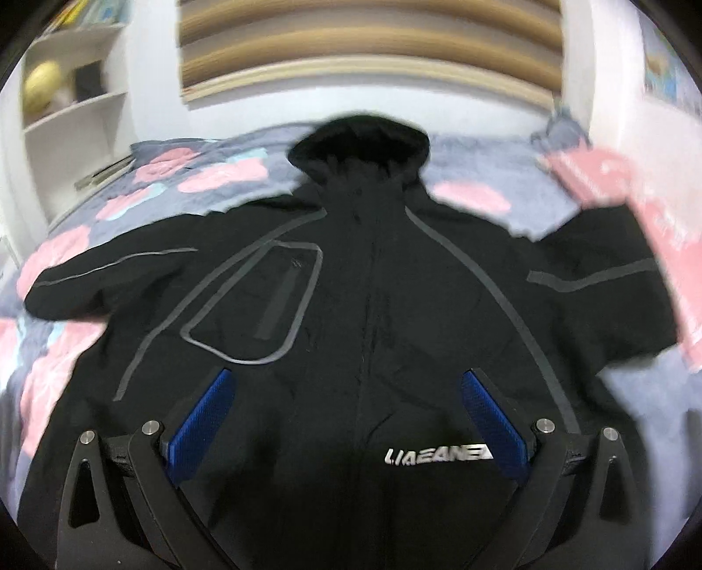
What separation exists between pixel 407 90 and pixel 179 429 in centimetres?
105.7

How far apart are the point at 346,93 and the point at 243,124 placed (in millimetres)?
423

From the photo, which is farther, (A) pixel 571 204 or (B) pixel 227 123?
(B) pixel 227 123

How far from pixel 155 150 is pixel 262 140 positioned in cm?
61.6

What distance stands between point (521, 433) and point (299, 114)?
3.536 ft

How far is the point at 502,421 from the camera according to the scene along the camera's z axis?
2.79 inches

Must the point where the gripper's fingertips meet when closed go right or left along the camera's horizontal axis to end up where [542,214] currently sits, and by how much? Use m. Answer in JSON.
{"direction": "right", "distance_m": 0.397}

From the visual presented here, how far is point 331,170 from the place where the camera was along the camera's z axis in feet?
1.820

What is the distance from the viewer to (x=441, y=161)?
2.226 ft

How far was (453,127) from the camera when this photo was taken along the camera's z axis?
820 millimetres

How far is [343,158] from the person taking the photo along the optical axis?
1.843 ft

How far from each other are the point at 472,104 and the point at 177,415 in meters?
1.121

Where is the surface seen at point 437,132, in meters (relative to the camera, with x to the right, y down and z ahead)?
(0.332, -0.604, 0.846)

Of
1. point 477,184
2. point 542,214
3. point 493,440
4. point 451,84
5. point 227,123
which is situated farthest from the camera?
point 227,123

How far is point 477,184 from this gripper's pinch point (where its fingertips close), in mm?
598

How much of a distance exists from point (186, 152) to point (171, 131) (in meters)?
0.149

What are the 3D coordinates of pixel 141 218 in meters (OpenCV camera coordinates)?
(-0.650, -0.233, 0.629)

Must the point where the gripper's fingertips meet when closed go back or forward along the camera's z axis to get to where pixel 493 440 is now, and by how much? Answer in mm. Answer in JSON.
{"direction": "back", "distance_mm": 55}

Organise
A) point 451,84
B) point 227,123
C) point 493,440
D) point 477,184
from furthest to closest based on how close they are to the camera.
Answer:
1. point 227,123
2. point 451,84
3. point 477,184
4. point 493,440

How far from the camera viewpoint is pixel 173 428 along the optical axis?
6.3 centimetres

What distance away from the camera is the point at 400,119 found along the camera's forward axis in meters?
0.829

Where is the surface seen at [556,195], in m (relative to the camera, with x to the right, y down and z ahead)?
(0.519, -0.244, 0.495)

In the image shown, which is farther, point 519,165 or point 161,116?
point 161,116

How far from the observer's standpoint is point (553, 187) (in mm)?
528

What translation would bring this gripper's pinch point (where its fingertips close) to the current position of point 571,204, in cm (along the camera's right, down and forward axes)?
(53.5, -25.0, 32.9)

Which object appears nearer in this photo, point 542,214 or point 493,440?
point 493,440

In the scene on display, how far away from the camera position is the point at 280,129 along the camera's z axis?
85.3 centimetres
